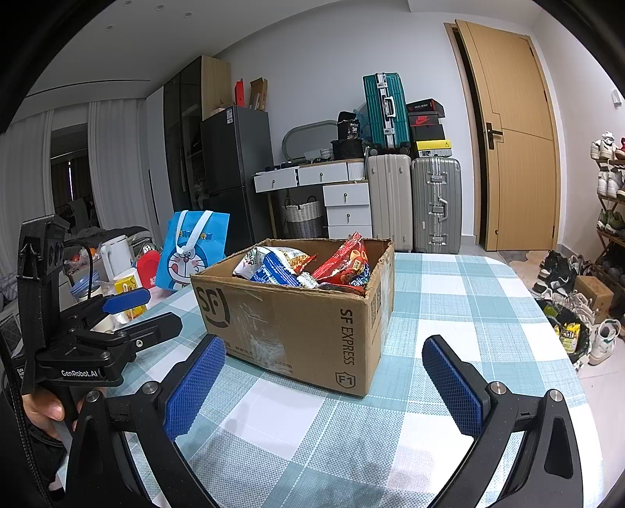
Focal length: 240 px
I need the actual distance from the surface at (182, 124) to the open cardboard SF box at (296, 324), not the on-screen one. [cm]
About 327.7 centimeters.
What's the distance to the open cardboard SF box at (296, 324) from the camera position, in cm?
Its depth is about 19.8 centimeters.
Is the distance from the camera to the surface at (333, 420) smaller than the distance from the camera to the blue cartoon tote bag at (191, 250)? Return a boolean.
true
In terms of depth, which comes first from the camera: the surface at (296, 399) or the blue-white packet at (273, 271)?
The surface at (296, 399), I think.
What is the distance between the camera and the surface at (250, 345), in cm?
It's 24.2 centimeters away.
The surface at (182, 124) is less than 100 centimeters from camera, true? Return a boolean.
false
